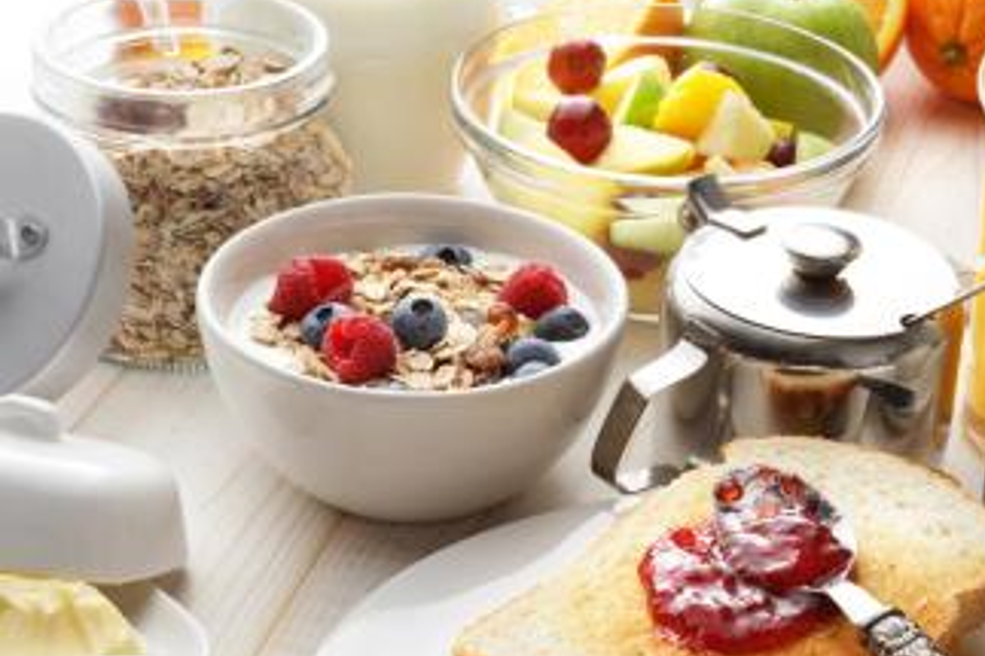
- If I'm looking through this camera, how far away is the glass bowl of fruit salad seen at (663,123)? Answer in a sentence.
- The depth of the glass bowl of fruit salad seen at (663,123) is 115.3 cm.
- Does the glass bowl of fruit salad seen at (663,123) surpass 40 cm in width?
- No
